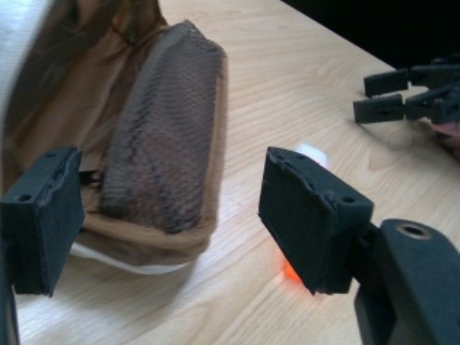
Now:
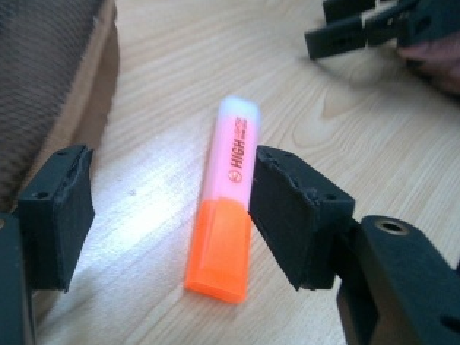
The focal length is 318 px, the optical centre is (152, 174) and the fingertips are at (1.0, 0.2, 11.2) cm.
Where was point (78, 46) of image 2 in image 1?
[209, 93]
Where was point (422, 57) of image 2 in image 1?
[449, 133]
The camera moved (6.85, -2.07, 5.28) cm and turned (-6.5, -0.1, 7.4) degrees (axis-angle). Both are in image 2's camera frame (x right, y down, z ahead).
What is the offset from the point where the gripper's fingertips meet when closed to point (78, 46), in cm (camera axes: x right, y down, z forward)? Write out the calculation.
Match in image 1: (209, 93)
Lens distortion: small
Corrected for the turn = (209, 93) rotated by (6.5, 0.1, -7.4) degrees = (198, 46)
Parallax in x = 198 − 78 = 120 px
Pixels from centre = 198 − 152 = 46 px
Depth = (focal length × move right − pixels from centre × move ahead) / parallax = (318 × 6.85 − 46 × 5.28) / 120 = (2178.3 − 242.88) / 120 = 1935.42 / 120 = 16.1 cm
Right of the camera = (x − centre x) × depth / focal length = (78 − 152) × 16.1 / 318 = -3.7 cm
Down from the camera = (y − centre y) × depth / focal length = (46 − 174) × 16.1 / 318 = -6.5 cm
From the fingertips = (right, down, depth) − fingertips = (-3.7, -6.5, 16.1) − (1.0, 0.2, 11.2) = (-4.7, -6.7, 4.9) cm
Between the fingers? no
